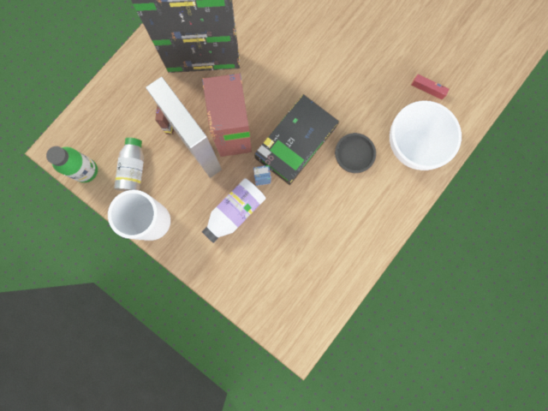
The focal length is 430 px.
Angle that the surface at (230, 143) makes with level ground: 90°
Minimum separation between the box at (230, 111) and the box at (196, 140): 0.012 m
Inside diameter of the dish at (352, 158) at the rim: 0.068 m
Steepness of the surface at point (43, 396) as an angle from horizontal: 90°
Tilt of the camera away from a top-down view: 8°
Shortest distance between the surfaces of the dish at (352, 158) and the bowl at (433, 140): 0.029 m
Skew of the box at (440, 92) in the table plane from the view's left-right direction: 27°
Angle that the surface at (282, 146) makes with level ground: 0°
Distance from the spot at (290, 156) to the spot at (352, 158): 0.122 m
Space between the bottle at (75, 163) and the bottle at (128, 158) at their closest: 0.044 m
